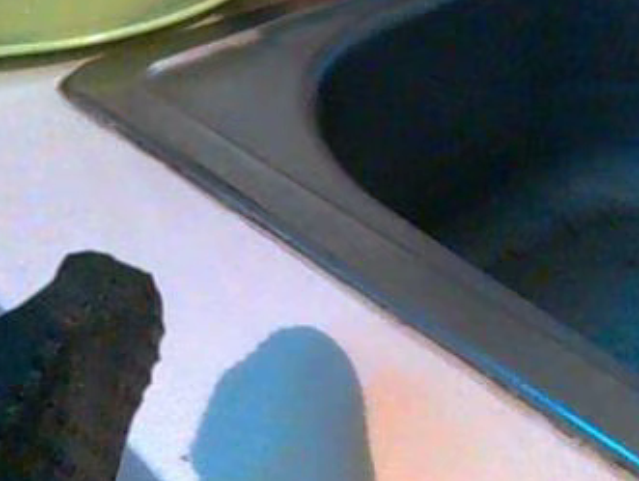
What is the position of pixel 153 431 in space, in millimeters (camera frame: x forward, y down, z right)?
(166, 40, -35)

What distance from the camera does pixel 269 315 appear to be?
0.627ft

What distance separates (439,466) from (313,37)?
21.2 centimetres

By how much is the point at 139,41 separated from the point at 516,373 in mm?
210

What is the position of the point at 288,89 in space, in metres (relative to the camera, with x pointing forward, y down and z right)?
(0.285, -0.056, -0.011)

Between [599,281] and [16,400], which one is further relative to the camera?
[599,281]

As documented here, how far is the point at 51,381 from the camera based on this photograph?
0.073m

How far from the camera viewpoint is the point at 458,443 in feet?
0.524

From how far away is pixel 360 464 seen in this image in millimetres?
157

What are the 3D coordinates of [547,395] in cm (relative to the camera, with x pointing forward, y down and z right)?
(16.7, 3.4, 5.0)

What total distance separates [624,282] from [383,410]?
339 millimetres

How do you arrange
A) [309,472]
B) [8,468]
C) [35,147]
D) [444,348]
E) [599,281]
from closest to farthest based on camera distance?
1. [8,468]
2. [309,472]
3. [444,348]
4. [35,147]
5. [599,281]

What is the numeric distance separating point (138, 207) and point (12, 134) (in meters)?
0.065

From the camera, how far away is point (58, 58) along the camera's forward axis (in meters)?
0.304

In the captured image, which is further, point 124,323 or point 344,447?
point 344,447

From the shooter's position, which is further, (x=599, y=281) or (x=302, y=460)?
(x=599, y=281)

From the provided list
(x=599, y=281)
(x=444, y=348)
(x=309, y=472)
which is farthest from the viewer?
(x=599, y=281)

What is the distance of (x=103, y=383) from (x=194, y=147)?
0.174 metres

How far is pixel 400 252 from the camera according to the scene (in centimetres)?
21.0

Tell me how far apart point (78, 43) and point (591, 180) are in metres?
0.342

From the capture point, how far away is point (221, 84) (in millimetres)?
287

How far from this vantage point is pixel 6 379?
7.0 centimetres

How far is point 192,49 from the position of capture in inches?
12.07
